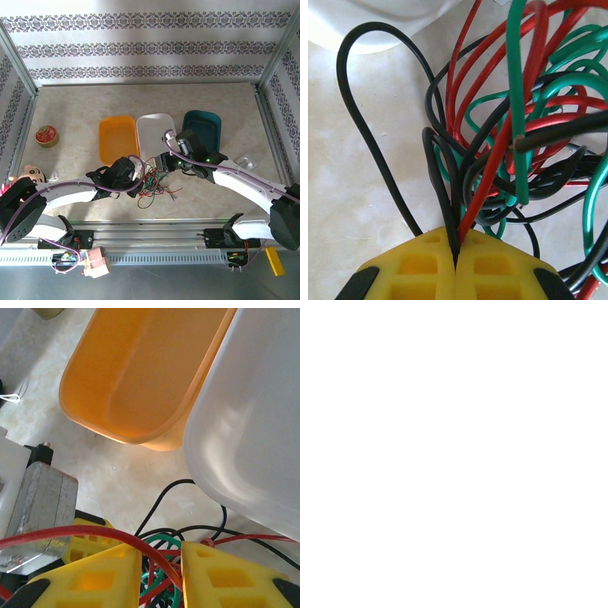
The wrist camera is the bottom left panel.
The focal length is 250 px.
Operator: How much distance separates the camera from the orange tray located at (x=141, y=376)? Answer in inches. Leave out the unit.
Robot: 11.8
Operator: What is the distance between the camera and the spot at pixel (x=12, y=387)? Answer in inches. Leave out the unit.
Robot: 17.9
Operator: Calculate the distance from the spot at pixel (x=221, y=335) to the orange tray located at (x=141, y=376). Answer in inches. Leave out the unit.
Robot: 5.2
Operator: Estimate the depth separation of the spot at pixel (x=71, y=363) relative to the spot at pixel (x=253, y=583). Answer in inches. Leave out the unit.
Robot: 8.3
